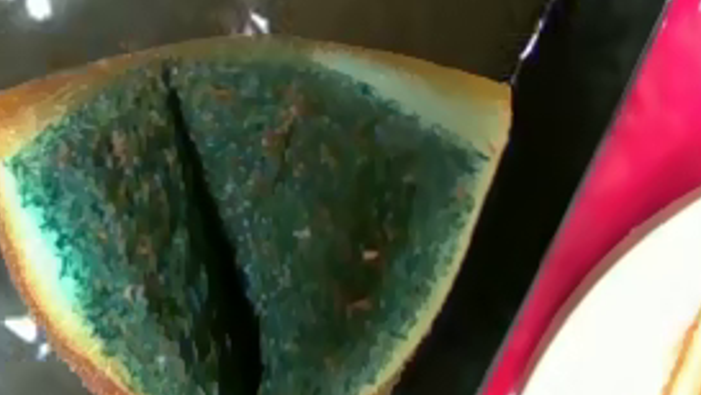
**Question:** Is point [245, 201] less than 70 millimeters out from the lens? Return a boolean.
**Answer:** false

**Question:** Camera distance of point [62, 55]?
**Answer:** 188 millimeters

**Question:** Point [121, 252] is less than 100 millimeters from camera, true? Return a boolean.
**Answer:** true

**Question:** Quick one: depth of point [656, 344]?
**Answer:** 229 millimeters

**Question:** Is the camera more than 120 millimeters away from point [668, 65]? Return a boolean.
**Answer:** true

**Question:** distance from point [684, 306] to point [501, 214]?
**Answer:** 61 millimeters

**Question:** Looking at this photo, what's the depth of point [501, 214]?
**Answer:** 202 millimeters

